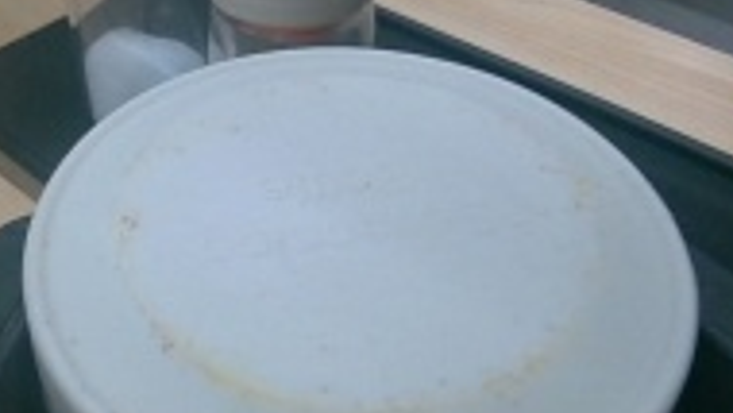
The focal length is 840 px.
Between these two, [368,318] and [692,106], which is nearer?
[368,318]

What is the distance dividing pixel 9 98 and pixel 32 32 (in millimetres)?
65

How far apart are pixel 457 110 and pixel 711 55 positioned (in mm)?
459

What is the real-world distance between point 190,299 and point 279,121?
2.6 cm

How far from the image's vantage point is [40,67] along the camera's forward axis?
0.441 metres

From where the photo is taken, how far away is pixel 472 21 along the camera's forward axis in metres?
0.522

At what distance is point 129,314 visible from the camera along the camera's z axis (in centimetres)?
7.0

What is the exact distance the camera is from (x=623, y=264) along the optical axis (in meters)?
0.080

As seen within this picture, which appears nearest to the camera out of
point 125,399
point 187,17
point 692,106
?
point 125,399

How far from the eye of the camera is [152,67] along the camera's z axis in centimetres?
34.8

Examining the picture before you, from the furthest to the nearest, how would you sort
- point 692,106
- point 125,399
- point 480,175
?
point 692,106
point 480,175
point 125,399

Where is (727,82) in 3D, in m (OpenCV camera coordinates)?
(0.194, -0.067, 0.488)

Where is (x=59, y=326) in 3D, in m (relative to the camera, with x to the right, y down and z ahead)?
(-0.026, 0.010, 0.068)

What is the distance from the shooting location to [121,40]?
1.125ft

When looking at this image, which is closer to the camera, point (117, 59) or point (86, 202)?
point (86, 202)

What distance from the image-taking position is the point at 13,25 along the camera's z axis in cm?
49.1

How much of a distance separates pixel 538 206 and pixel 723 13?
76.36 inches

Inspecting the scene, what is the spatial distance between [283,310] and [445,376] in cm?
1.4

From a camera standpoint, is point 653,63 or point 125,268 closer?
point 125,268

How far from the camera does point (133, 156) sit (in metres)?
0.084

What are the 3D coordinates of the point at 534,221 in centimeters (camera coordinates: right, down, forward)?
(1.6, 0.1, 8.3)

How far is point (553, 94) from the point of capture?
458 mm
